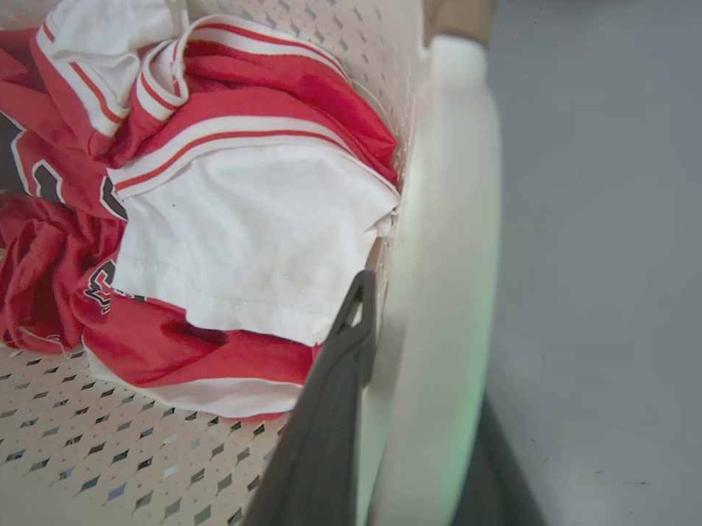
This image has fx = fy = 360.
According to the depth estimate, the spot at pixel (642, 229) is 19.9 cm from the camera.
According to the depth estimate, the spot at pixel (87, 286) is 22.8 cm from the camera.
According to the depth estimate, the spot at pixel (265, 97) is 18.3 cm from the camera.
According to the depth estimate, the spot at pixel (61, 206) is 24.4 cm from the camera.
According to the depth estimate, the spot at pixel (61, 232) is 24.2 cm from the camera.
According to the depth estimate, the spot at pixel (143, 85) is 18.9 cm from the camera.
